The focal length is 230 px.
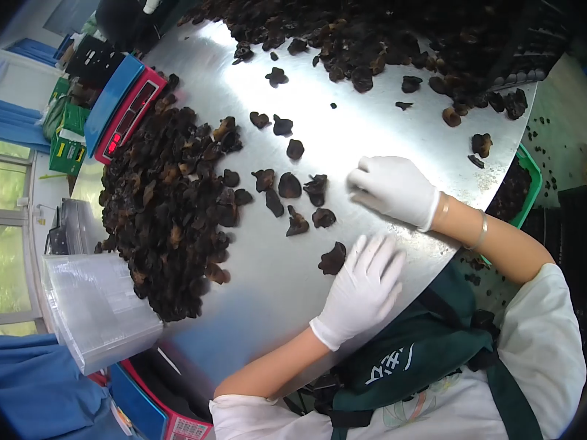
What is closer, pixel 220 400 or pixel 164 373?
pixel 220 400

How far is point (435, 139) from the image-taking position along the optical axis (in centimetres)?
28.4

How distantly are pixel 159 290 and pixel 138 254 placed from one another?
3.38 inches

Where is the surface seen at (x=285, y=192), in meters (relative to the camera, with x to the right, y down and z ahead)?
(-0.012, -0.041, 0.337)

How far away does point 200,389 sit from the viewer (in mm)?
390

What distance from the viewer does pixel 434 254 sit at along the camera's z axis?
27.8cm

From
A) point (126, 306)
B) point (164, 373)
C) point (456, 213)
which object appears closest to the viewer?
point (456, 213)

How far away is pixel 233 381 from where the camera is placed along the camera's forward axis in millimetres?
279

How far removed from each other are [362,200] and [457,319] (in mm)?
280

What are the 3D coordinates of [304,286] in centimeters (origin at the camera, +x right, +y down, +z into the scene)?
(1.7, 10.0, 33.0)

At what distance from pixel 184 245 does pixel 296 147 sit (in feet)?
0.868

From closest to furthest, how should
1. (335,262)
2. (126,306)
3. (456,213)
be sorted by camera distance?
(456,213)
(335,262)
(126,306)

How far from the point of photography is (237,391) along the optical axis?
0.876ft

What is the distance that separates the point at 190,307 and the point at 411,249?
1.311ft

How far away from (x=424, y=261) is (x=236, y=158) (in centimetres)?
35.1

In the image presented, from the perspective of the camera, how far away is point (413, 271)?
0.933 ft

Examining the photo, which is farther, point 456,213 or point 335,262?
point 335,262

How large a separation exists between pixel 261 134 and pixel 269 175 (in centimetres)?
8.7

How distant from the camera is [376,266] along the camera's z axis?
265 mm

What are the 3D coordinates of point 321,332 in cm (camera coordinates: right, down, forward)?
(3.8, 14.9, 27.2)

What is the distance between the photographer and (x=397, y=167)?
10.17 inches

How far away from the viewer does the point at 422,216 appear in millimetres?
247
